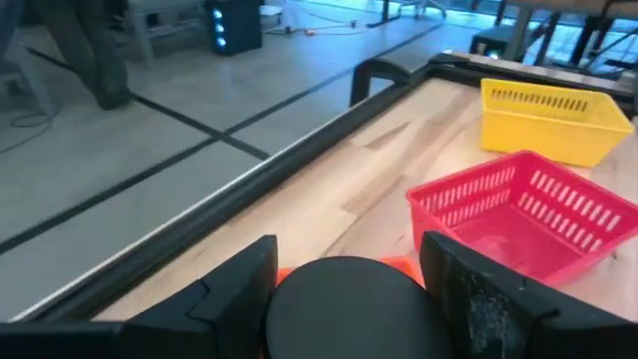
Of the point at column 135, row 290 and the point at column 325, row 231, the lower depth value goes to the point at column 135, row 290.
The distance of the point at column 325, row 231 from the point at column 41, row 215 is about 1.848 m.
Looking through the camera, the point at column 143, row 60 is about 3.308 m away.
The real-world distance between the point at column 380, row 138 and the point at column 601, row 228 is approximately 0.256 m.
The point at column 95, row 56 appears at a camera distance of 2.365 m.
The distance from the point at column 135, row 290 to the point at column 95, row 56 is 2.646 m.
